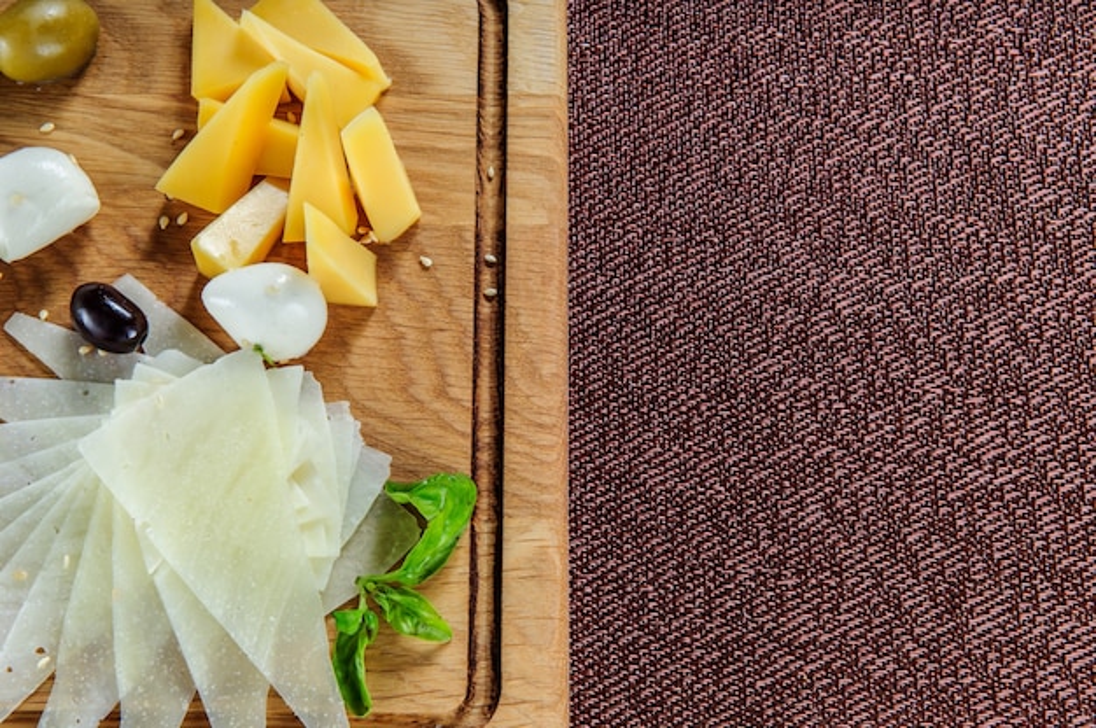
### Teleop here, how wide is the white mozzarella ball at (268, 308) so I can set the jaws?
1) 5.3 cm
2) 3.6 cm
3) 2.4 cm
3)

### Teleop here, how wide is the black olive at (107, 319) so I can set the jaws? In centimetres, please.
1.6 cm

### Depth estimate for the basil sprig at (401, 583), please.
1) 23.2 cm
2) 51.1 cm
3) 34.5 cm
2)

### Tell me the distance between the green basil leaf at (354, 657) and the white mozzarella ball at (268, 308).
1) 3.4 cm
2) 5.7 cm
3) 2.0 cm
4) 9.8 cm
4)

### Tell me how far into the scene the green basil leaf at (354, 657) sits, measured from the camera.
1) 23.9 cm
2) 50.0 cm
2)

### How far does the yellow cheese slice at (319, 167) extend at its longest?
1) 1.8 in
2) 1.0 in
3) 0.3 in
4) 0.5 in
1)

